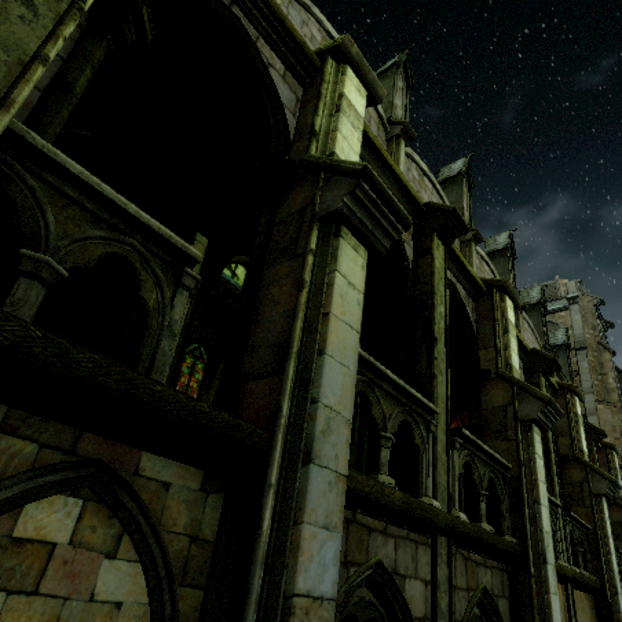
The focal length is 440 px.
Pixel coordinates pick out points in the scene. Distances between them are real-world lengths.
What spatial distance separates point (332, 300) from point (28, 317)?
7.69 ft

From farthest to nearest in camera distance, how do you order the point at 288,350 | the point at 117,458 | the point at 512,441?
1. the point at 512,441
2. the point at 288,350
3. the point at 117,458

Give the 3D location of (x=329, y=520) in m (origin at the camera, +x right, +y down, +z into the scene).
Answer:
(0.14, 1.59, 3.18)

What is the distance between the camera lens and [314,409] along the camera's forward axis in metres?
3.45

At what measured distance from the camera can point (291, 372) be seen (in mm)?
3572

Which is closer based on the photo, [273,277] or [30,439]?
[30,439]

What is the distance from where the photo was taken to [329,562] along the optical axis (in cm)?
305

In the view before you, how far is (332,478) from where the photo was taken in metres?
3.33

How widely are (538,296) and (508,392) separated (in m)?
23.3

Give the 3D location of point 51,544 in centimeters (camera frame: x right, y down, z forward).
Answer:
(-142, 128, 227)

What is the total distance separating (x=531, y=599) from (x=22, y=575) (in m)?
7.16

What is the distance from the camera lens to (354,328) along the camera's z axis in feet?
13.7

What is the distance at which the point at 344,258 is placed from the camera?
4.37 metres

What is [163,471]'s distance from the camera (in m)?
2.87

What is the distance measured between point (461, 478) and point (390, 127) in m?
12.2

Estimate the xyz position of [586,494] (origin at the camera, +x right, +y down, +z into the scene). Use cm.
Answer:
(757, 508, 1175)

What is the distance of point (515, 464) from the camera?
7.73 meters

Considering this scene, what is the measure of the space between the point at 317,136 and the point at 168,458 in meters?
4.15

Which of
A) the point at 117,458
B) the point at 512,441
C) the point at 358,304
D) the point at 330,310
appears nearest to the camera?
the point at 117,458

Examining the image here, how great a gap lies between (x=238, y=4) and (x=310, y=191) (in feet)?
8.75

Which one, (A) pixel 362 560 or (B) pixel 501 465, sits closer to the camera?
(A) pixel 362 560

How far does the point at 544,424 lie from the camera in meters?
8.24
